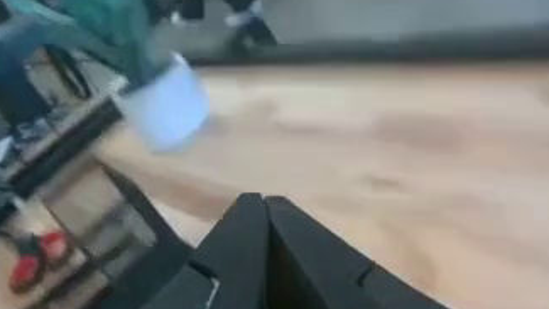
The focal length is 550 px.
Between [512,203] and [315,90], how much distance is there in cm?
26.4

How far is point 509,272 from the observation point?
30.6 centimetres

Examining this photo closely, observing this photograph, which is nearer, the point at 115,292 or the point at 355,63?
the point at 115,292

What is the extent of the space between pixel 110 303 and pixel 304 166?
194mm

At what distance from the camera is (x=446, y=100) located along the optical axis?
1.480 feet

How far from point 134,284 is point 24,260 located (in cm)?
18.0

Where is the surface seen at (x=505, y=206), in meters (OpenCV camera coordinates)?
(0.134, 0.030, 0.341)

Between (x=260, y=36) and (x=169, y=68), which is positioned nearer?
(x=169, y=68)

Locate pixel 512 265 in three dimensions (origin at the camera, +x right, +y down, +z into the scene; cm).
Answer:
(12.4, 5.8, 30.8)

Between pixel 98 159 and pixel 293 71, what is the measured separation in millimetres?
275

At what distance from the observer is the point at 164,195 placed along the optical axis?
0.54 m

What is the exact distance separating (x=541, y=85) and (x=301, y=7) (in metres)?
2.70

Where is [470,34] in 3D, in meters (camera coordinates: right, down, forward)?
(0.164, -0.102, 0.478)

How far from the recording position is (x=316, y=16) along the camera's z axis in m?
2.90

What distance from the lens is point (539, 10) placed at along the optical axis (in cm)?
214.5

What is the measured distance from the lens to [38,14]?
1.757ft

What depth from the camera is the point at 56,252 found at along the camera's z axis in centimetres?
53.4

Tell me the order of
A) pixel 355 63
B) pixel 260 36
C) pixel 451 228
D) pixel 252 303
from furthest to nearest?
pixel 260 36
pixel 355 63
pixel 451 228
pixel 252 303

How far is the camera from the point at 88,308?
17.41 inches

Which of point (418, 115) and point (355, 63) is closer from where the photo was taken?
point (418, 115)

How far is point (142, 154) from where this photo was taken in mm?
642

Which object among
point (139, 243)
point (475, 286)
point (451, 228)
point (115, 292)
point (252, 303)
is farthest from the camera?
point (139, 243)

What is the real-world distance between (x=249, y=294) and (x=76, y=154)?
72.7 centimetres
